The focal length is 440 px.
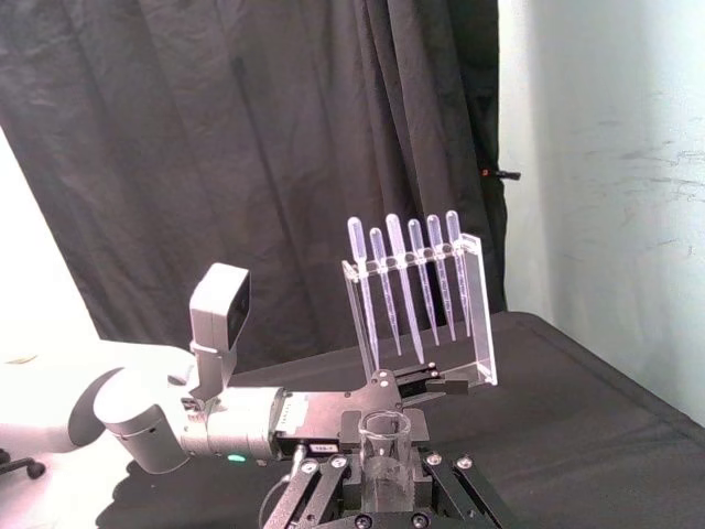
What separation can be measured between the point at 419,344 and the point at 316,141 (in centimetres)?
70.1

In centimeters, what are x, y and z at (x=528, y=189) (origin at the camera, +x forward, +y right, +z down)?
(121.1, 47.9, -23.0)

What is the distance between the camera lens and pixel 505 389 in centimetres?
53.2

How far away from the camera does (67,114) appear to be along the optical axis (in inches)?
45.31

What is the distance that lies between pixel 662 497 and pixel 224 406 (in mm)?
359

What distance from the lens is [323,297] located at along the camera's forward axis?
1.194 meters

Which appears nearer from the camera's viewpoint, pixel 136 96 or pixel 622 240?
pixel 622 240

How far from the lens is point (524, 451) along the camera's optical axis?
0.426 metres

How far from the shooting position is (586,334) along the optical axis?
3.558 ft

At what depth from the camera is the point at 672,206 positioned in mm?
717

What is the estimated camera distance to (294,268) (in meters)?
1.182

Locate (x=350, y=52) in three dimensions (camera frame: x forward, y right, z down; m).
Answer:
(0.975, -0.014, -0.495)

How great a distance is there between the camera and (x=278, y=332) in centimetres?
124.2

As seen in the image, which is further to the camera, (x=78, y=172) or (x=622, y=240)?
(x=78, y=172)

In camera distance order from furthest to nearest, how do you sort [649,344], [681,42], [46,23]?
[46,23]
[649,344]
[681,42]

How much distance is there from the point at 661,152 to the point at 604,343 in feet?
1.580

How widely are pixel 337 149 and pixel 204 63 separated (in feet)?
1.289

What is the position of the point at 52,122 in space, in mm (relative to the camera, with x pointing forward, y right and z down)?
(1164, -826, -402)

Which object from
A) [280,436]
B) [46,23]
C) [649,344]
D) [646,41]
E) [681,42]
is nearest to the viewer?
[280,436]

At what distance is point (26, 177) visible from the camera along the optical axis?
121.8 centimetres

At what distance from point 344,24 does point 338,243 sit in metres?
0.513

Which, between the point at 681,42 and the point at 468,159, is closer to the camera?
the point at 681,42

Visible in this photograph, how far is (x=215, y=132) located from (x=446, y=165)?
25.01 inches
